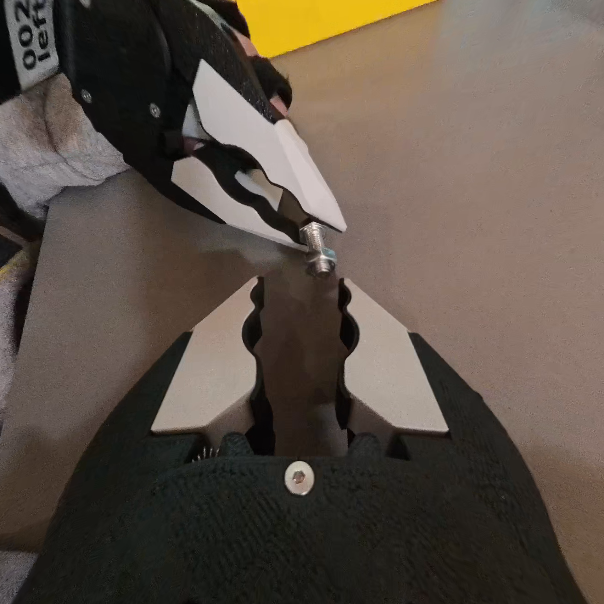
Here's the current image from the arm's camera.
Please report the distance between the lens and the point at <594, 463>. 11.5 cm
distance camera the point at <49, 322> 17.9 cm
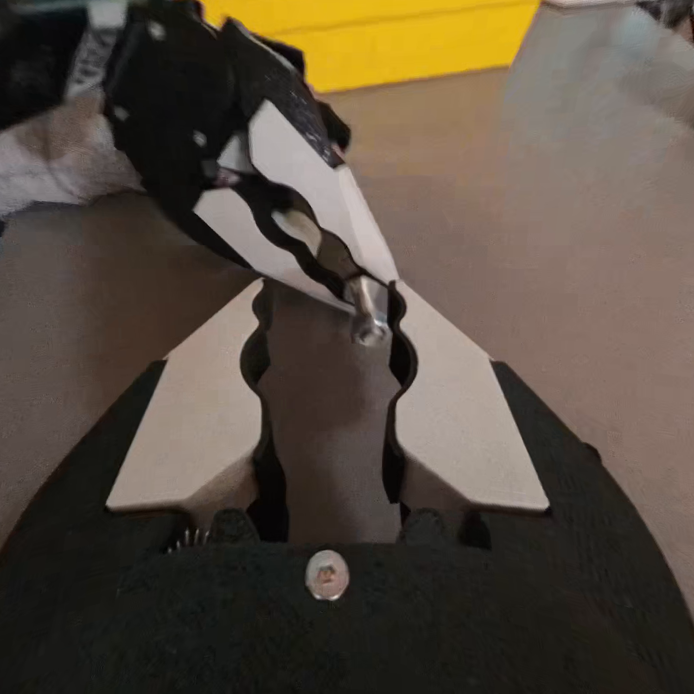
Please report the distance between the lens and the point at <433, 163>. 26.1 cm
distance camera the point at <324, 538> 15.3 cm
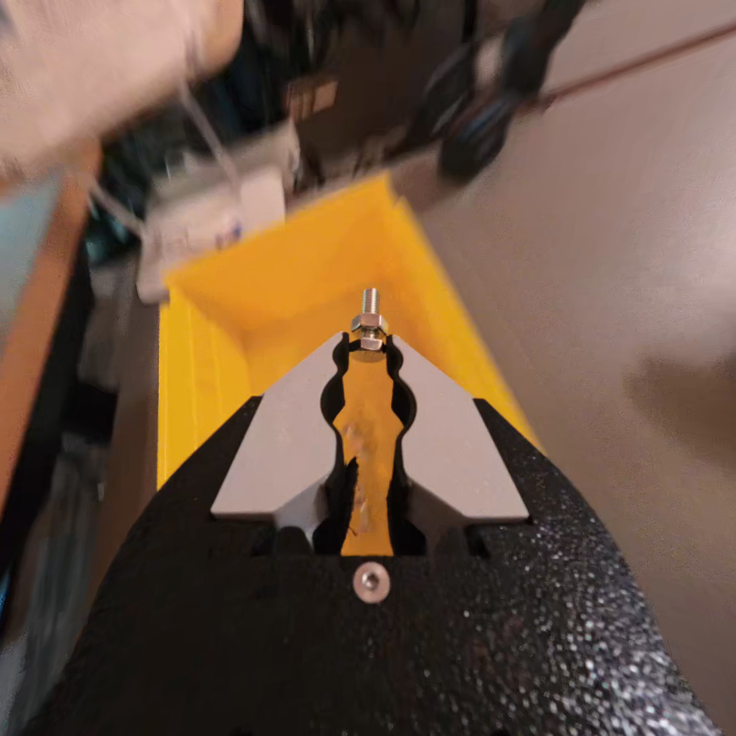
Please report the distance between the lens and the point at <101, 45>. 26.7 cm
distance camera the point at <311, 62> 177.0 cm
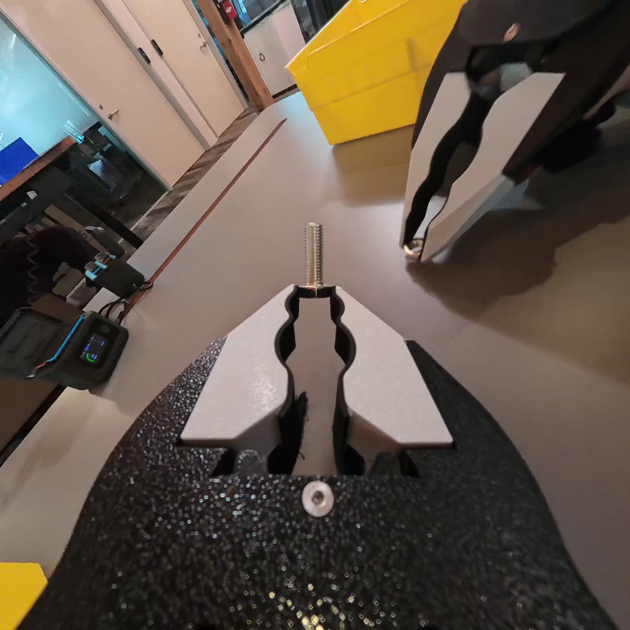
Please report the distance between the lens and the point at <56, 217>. 289.0 cm
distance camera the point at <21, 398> 37.7 cm
